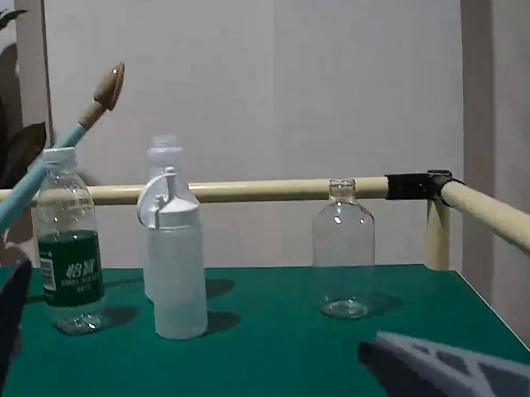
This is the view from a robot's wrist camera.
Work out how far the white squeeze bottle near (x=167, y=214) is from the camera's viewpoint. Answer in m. 0.480 metres from the camera.
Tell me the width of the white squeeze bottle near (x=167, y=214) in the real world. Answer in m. Around 0.055 metres across.
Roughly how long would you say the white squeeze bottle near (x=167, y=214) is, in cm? around 15.9 centimetres
